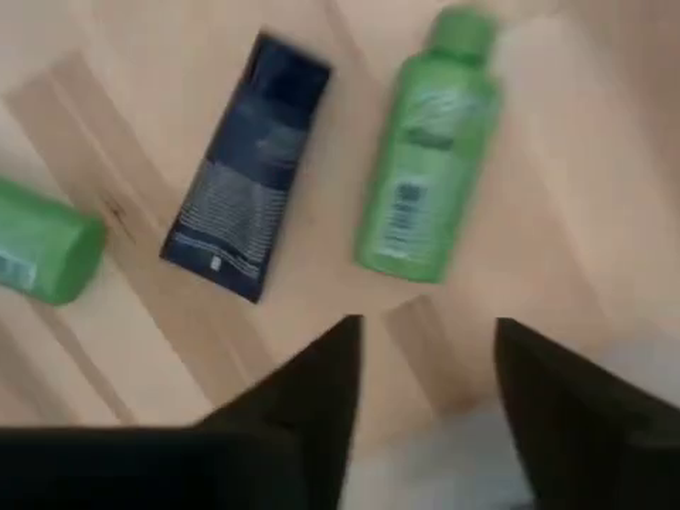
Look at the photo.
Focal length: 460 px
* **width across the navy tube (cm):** 3.2
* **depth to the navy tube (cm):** 17.0
